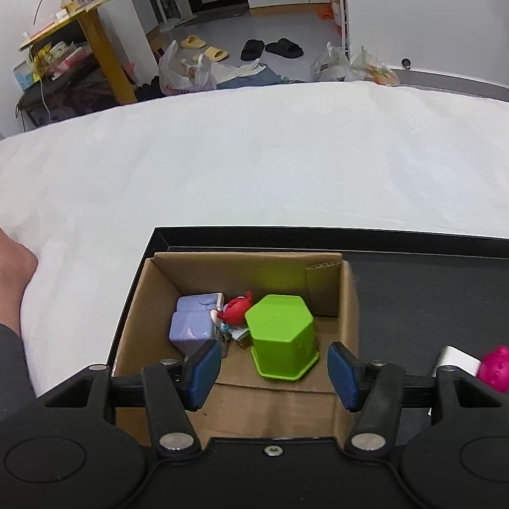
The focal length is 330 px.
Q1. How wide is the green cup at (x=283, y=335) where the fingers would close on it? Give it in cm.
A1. The green cup at (x=283, y=335): about 4.7 cm.

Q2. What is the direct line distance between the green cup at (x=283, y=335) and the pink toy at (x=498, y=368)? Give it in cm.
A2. I'd say 17.5 cm.

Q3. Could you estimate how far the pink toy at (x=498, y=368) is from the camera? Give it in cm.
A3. Roughly 20.7 cm from the viewpoint.

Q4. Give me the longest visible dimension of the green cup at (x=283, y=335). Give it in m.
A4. Looks like 0.069 m.

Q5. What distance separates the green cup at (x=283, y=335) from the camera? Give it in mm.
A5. 221 mm.

